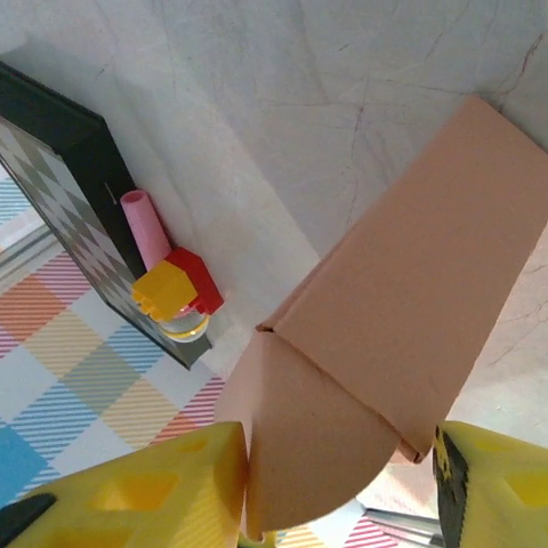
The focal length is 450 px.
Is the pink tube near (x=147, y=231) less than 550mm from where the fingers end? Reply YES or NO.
YES
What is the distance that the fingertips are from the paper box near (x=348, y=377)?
Distance is 1.5cm.
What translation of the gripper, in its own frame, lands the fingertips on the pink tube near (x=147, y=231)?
Shift 16.1cm to the left, 6.3cm down and 29.3cm forward.
